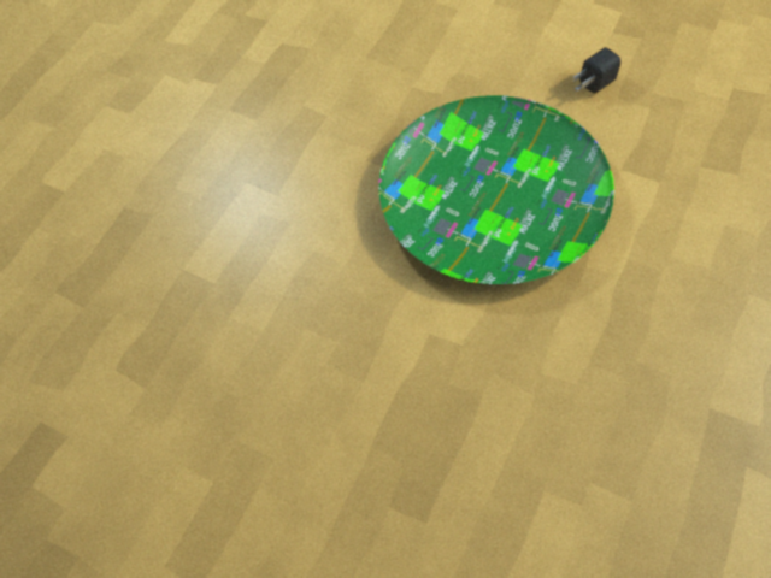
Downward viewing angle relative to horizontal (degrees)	61
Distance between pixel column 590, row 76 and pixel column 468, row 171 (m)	0.174
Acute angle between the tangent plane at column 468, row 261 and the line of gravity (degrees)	69
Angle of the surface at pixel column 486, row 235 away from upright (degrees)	90
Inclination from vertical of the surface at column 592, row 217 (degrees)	65
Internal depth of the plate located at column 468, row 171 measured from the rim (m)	0.018
